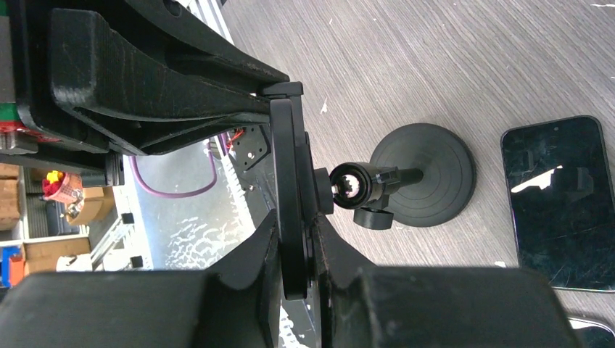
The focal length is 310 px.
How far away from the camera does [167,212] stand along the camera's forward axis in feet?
2.28

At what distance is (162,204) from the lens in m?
0.71

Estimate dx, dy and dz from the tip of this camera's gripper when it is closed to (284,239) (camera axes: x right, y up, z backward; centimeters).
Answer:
(-0.3, -0.2, 4.8)

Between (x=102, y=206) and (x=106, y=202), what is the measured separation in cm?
7.6

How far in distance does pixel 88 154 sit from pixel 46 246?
3.80 meters

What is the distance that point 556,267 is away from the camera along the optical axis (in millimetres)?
271

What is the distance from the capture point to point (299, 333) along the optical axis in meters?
0.45

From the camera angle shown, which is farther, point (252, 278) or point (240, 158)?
point (240, 158)

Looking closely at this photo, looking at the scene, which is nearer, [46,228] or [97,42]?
[97,42]

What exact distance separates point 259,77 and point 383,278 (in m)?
0.14

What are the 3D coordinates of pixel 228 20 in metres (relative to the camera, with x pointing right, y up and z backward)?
(-0.140, 0.295, -0.585)

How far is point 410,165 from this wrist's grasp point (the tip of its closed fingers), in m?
0.24

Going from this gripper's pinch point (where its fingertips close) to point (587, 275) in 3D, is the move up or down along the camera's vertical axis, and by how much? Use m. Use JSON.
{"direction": "down", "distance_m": 0.064}

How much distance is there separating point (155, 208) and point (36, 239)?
127.42 inches

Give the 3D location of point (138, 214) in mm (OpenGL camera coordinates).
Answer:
(-415, -93, -782)

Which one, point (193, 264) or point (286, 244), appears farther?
point (193, 264)

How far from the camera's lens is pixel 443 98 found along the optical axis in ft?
1.12

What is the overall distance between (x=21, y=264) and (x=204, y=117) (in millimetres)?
3760

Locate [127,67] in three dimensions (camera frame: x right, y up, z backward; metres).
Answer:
(-0.049, 0.031, -0.087)

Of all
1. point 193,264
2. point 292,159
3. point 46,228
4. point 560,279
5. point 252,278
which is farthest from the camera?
point 46,228

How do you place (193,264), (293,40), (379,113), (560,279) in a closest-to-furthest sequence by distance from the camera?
(560,279)
(379,113)
(293,40)
(193,264)

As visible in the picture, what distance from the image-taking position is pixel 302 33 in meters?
0.47

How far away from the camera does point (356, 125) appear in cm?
40.7

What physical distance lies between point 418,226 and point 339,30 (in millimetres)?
279

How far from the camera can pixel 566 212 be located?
0.879 ft

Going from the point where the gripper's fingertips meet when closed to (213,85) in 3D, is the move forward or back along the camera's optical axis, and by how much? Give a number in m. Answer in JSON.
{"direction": "back", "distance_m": 0.021}

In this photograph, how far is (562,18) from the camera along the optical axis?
278 mm
